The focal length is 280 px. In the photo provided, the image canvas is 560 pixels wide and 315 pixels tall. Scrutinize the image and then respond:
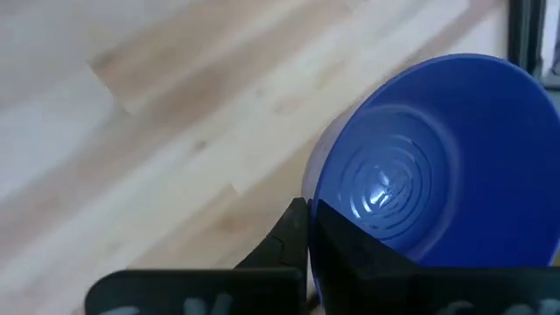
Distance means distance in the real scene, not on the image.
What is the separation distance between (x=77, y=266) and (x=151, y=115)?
141 millimetres

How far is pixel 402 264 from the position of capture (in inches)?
2.37

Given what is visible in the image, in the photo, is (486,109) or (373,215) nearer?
(486,109)

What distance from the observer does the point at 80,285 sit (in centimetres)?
24.2

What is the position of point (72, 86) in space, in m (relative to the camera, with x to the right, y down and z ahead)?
(-0.146, -0.051, 0.197)

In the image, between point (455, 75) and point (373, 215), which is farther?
point (373, 215)

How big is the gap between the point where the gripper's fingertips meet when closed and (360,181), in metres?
0.04

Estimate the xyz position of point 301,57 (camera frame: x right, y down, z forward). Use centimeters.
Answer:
(2.1, -10.3, 28.8)

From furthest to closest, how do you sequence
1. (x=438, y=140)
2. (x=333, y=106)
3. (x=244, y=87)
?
(x=333, y=106) > (x=244, y=87) > (x=438, y=140)

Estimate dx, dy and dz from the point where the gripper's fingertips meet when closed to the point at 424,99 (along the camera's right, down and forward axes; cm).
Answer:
(5.5, -4.6, 2.0)

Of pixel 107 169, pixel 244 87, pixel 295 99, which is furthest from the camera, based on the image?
pixel 295 99

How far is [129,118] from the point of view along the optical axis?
22.2 cm

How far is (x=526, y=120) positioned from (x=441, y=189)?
4.9cm

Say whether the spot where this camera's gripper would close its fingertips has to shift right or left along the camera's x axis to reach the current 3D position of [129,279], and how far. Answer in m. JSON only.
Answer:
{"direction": "left", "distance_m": 0.030}

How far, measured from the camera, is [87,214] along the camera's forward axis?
22.7 centimetres

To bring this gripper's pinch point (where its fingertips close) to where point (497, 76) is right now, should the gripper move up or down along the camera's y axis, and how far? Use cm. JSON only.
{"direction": "up", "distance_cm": 5.0}

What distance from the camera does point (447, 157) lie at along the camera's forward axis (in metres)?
0.15

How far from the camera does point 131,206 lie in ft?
0.80

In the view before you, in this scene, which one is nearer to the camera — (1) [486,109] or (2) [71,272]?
(1) [486,109]

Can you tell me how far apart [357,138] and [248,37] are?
16.7cm

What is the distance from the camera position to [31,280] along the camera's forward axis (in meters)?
0.22

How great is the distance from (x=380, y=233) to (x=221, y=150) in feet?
0.57

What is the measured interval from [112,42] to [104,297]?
216mm

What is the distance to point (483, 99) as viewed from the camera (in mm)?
119

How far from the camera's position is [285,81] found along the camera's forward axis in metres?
0.29

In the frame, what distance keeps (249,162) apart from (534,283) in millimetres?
266

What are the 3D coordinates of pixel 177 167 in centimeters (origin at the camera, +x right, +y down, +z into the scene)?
(-9.3, 0.8, 25.5)
